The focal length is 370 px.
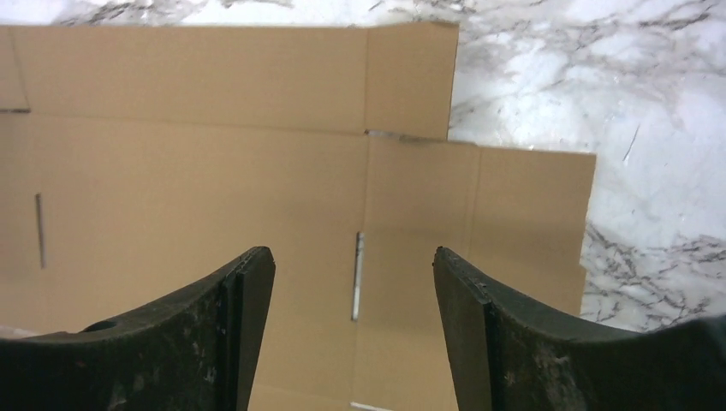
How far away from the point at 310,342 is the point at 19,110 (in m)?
0.282

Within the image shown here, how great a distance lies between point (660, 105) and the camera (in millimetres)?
193

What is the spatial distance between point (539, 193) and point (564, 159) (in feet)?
0.075

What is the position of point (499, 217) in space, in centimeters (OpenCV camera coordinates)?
(7.9, 0.5, 21.7)

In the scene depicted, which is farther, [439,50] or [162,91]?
[162,91]

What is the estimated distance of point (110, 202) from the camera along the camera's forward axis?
27.4cm

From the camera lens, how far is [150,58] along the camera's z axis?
0.827 ft

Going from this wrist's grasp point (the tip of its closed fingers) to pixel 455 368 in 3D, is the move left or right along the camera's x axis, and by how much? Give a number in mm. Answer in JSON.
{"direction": "right", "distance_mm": 33}

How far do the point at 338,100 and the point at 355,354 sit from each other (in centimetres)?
16.5

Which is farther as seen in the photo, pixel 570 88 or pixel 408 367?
pixel 408 367

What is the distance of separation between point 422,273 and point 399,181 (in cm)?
5.9

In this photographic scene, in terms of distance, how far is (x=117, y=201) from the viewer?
0.894 feet

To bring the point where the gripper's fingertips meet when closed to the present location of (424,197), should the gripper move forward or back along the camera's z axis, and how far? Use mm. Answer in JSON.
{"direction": "forward", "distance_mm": 76}

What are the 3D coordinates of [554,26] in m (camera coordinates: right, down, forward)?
(0.102, -0.098, 0.199)

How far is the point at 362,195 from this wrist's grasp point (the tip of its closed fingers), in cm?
8.8

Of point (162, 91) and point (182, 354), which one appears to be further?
point (162, 91)

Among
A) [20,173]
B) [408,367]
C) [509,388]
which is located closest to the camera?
[509,388]

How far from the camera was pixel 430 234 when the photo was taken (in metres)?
0.227

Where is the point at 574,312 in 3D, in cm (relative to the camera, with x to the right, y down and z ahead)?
(12.2, 6.1, 21.6)

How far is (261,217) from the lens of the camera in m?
0.249

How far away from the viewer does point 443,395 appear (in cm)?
23.9

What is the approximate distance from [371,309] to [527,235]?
0.106 m

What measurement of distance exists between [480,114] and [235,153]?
0.158 meters

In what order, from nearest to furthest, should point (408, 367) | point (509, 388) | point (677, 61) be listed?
1. point (509, 388)
2. point (677, 61)
3. point (408, 367)

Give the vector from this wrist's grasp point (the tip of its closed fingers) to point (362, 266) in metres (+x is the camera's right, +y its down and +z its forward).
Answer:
(0.003, 0.019, 0.090)

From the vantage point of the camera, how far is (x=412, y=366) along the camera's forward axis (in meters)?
0.241

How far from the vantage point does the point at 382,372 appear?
246 mm
